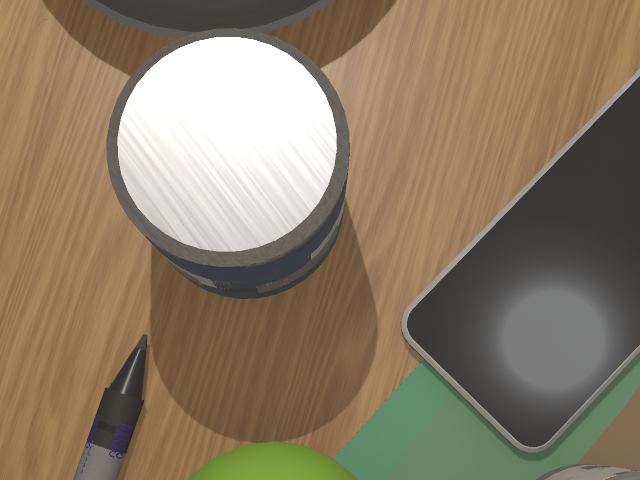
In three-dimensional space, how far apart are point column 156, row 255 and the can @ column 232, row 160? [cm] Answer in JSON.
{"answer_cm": 11.7}
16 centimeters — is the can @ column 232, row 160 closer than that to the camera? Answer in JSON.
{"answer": false}
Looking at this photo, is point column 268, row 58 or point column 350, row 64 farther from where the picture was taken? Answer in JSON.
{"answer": "point column 350, row 64"}
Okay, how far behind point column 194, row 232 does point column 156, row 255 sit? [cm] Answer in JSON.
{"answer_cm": 11.0}
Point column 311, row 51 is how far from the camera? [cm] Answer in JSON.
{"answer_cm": 50.3}
